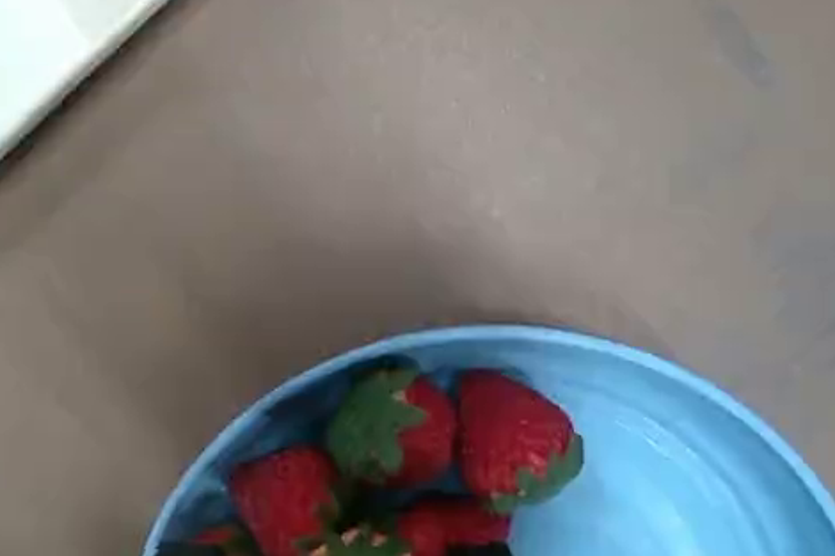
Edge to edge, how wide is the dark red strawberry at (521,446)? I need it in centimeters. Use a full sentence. Width-wise, the dark red strawberry at (521,446) comes in at 2.9cm.
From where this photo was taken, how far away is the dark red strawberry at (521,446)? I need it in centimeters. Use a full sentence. In this image, the depth of the dark red strawberry at (521,446) is roughly 16.5cm.
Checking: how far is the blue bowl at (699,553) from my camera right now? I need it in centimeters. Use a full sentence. In this image, the depth of the blue bowl at (699,553) is roughly 19.2cm.
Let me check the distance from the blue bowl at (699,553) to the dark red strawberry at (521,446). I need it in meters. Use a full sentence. The straight-line distance between the blue bowl at (699,553) and the dark red strawberry at (521,446) is 0.071m.
